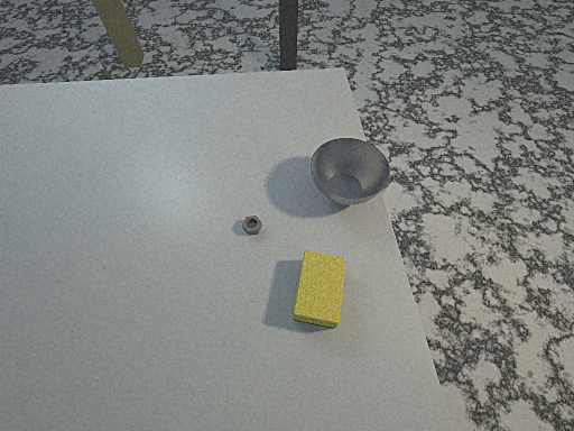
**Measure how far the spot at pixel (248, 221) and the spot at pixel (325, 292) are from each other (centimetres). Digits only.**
20

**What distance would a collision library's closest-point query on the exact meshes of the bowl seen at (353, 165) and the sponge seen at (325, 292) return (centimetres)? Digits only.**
10

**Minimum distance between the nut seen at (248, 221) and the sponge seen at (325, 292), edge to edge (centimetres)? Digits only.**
10

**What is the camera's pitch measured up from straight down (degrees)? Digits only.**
31

